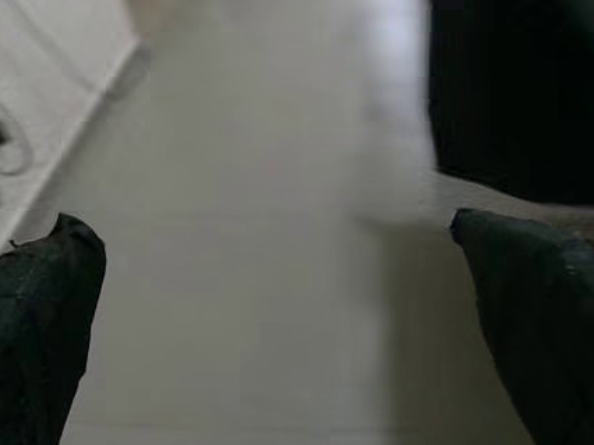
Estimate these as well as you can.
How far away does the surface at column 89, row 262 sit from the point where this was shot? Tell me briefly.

In this image, the depth of the surface at column 89, row 262 is roughly 0.093 meters.

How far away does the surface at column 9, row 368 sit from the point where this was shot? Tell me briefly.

In this image, the depth of the surface at column 9, row 368 is roughly 0.065 meters.

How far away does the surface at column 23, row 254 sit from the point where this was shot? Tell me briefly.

In this image, the depth of the surface at column 23, row 254 is roughly 0.080 meters.

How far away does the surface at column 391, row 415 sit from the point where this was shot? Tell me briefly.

In this image, the depth of the surface at column 391, row 415 is roughly 0.927 meters.

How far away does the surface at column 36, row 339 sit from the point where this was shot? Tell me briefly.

In this image, the depth of the surface at column 36, row 339 is roughly 0.071 meters.

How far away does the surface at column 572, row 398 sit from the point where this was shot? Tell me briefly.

In this image, the depth of the surface at column 572, row 398 is roughly 0.077 meters.

